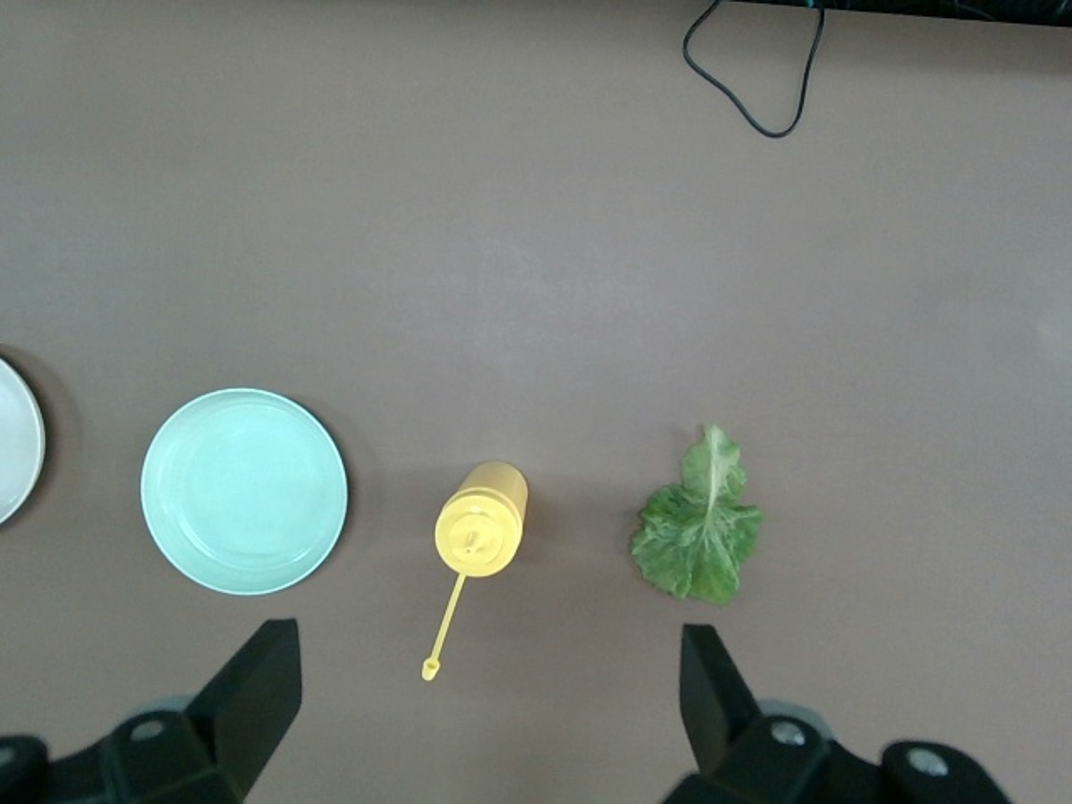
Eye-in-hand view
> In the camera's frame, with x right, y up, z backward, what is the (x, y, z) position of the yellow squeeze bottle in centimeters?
[-4.2, -8.2, -46.2]
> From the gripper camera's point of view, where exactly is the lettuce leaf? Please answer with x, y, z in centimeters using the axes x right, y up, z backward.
[14.6, -12.8, -61.4]
